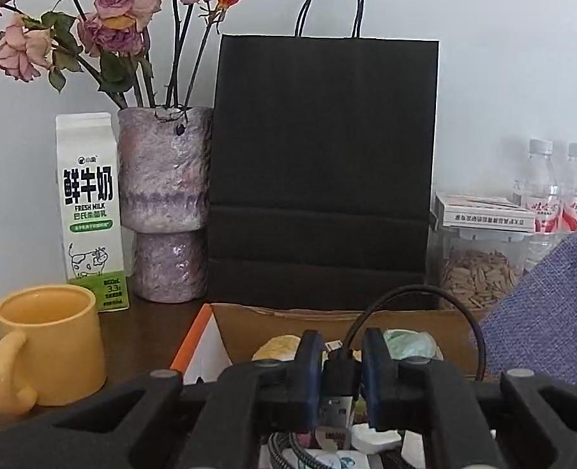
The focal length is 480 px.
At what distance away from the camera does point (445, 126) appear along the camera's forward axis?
23.71 inches

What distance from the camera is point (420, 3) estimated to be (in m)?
0.569

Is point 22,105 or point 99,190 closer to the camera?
point 99,190

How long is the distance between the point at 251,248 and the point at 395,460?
34.7 centimetres

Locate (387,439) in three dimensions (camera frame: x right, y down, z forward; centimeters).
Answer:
(5.5, 12.1, 25.8)

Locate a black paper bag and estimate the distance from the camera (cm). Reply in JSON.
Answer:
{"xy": [323, 168], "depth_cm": 52.8}

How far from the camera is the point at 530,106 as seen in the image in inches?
22.79

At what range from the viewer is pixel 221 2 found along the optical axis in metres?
0.392

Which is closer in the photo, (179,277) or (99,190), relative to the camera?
(99,190)

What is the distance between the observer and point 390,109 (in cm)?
50.1

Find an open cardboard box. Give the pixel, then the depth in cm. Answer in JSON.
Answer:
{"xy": [282, 327], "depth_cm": 40.3}

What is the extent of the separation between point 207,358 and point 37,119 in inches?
21.31

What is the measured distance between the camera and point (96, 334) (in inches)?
14.98

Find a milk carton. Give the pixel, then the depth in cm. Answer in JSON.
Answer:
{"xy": [90, 212], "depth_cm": 51.5}

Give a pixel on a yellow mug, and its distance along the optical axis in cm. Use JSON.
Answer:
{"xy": [49, 353], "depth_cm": 33.7}

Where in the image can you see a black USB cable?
[339, 372]

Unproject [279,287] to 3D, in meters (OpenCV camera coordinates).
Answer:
(-0.011, 0.062, 0.561)

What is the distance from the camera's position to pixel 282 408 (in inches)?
3.68

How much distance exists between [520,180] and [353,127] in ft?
0.838

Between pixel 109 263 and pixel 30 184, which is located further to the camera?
pixel 30 184

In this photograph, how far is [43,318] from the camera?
1.315ft

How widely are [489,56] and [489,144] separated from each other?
0.123m
